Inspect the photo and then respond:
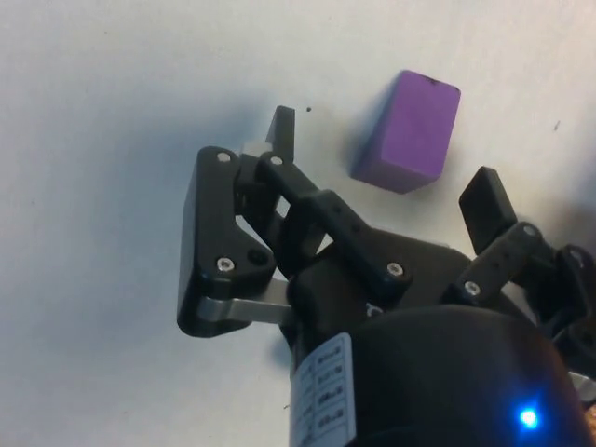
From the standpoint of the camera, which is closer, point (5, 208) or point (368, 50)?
point (368, 50)

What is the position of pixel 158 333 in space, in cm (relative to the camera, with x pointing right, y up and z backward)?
(-8.8, -6.2, -35.3)

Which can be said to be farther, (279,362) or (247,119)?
(279,362)

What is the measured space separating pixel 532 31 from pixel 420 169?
73 mm

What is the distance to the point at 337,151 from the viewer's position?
27.3cm

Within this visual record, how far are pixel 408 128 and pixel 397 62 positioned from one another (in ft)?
0.097

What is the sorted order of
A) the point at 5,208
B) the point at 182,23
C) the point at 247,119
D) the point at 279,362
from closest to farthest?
the point at 182,23 → the point at 247,119 → the point at 5,208 → the point at 279,362

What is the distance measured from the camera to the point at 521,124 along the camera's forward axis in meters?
0.262

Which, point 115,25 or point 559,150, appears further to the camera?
point 559,150

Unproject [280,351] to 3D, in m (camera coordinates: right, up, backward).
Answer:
(-0.012, -0.075, -0.361)

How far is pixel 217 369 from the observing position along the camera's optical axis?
1.222 ft

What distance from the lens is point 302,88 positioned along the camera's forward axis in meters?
0.254

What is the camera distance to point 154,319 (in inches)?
13.63

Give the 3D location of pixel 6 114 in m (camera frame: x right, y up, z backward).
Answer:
(-0.136, 0.056, -0.266)

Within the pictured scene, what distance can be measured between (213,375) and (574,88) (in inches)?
10.61

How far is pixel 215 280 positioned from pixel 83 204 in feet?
0.597

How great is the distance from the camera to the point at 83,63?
0.822 feet

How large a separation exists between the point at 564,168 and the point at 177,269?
8.22 inches

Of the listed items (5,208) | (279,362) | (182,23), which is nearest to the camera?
(182,23)

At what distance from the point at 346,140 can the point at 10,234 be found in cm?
18.8

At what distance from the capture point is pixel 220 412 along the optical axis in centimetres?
40.1

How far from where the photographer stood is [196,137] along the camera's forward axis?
0.887ft

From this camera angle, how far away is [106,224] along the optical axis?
0.994ft
